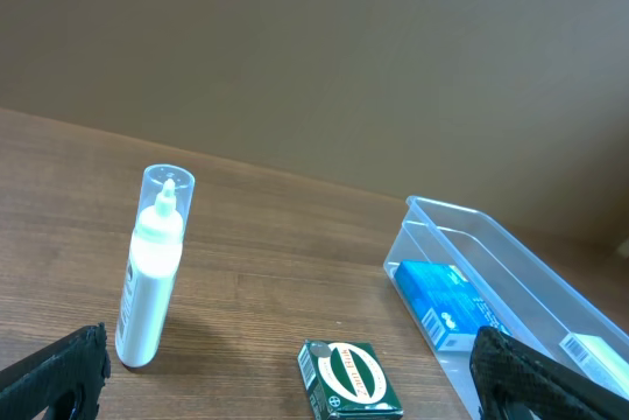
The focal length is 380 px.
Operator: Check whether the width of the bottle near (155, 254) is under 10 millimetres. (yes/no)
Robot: No
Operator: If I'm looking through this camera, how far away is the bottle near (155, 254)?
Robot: About 219 millimetres
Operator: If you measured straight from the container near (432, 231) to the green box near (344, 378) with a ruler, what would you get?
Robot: About 196 millimetres
